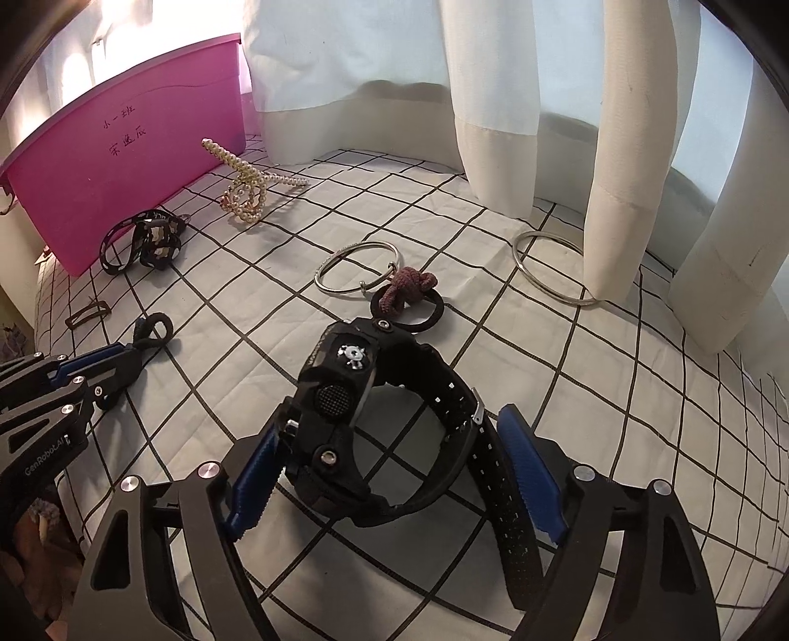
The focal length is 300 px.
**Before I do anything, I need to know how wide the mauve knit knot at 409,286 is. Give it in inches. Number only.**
0.7

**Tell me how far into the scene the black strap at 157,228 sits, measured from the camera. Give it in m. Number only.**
0.165

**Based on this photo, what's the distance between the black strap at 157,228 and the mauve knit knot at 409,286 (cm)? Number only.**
19.5

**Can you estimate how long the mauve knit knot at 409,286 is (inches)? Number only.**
1.2

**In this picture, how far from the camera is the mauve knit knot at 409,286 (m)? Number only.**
0.151

